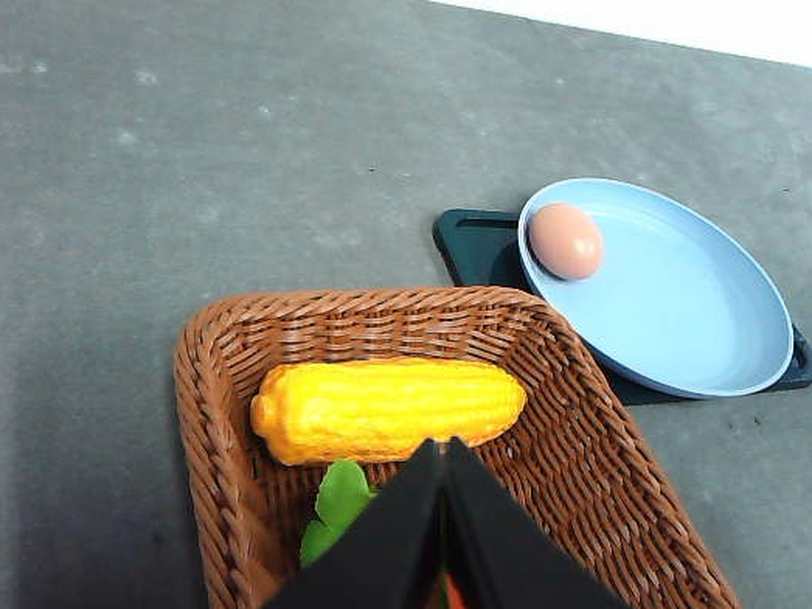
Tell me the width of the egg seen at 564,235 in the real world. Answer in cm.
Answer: 5.7 centimeters.
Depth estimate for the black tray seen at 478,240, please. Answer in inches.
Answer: 19.7 inches.
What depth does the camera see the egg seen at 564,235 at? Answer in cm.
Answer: 47.1 centimeters.
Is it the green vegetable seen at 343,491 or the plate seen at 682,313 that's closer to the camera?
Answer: The green vegetable.
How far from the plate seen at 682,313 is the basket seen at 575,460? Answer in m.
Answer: 0.216 meters.
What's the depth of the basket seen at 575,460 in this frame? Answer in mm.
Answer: 343 millimeters.
